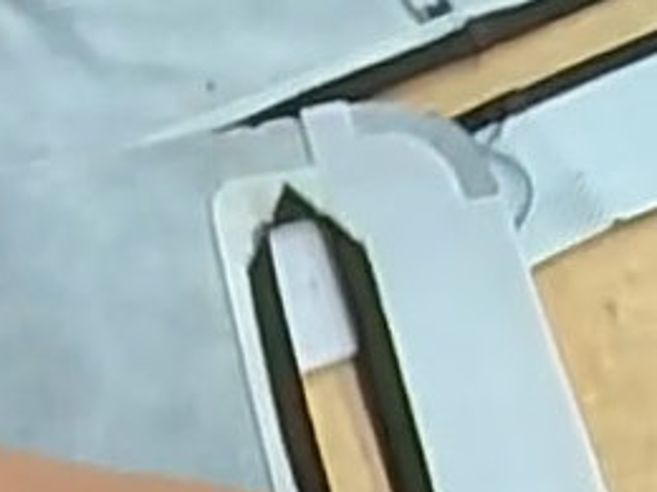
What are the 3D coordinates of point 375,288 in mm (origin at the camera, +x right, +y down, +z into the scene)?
(8, 7, 294)

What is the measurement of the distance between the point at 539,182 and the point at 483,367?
37 mm

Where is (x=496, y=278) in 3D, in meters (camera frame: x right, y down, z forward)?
(0.029, 0.006, 0.292)

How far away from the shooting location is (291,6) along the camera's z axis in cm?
31.8

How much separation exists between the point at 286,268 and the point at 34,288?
0.043 meters

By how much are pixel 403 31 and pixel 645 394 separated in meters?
0.082

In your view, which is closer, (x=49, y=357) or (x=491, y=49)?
(x=49, y=357)

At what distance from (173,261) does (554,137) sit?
7.4 cm

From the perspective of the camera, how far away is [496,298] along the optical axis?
29.1cm

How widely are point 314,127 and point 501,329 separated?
5.0 centimetres

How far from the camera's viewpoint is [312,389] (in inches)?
11.28

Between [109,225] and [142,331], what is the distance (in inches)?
0.80

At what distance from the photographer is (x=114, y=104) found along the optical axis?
30.4cm

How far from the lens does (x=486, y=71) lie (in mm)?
313

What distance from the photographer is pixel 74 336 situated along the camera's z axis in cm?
28.4

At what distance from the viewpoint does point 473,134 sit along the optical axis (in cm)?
30.5

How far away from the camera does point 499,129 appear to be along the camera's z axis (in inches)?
12.04

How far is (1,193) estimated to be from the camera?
0.293 m

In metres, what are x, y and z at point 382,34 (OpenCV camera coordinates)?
(0.010, -0.040, 0.315)
